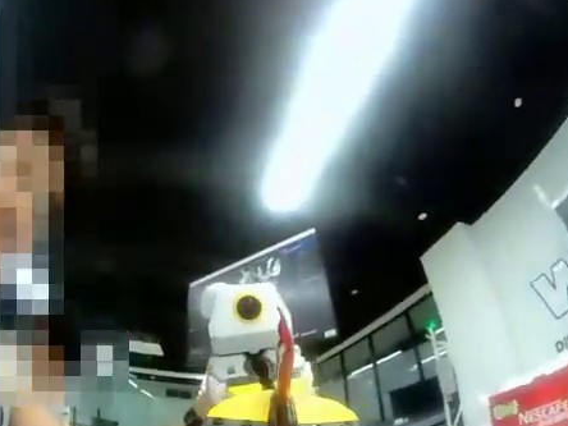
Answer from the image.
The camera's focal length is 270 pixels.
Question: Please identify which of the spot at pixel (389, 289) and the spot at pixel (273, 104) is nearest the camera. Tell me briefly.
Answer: the spot at pixel (273, 104)

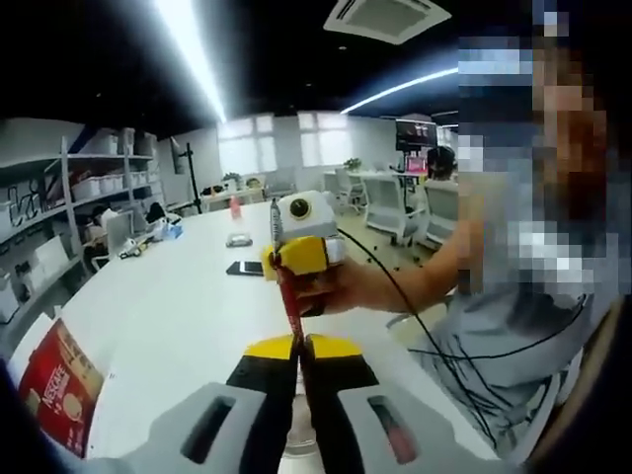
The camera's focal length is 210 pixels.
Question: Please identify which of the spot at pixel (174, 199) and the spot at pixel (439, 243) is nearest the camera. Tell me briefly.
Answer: the spot at pixel (439, 243)

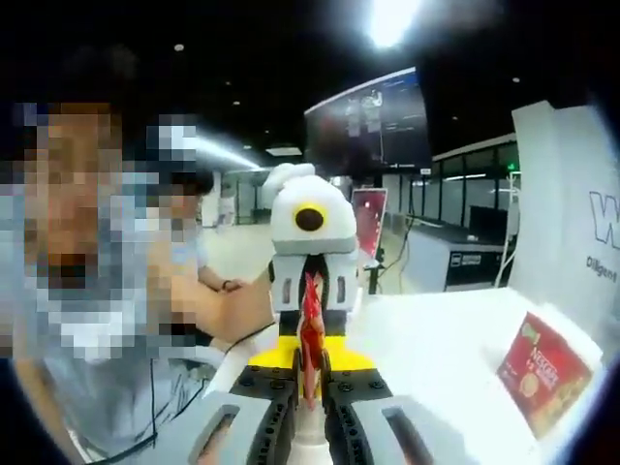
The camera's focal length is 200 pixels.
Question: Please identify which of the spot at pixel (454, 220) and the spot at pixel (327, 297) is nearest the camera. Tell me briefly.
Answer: the spot at pixel (327, 297)

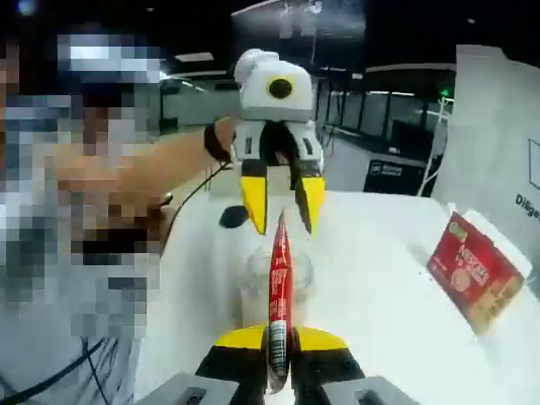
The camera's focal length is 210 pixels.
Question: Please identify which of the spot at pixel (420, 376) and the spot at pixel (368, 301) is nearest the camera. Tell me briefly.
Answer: the spot at pixel (420, 376)

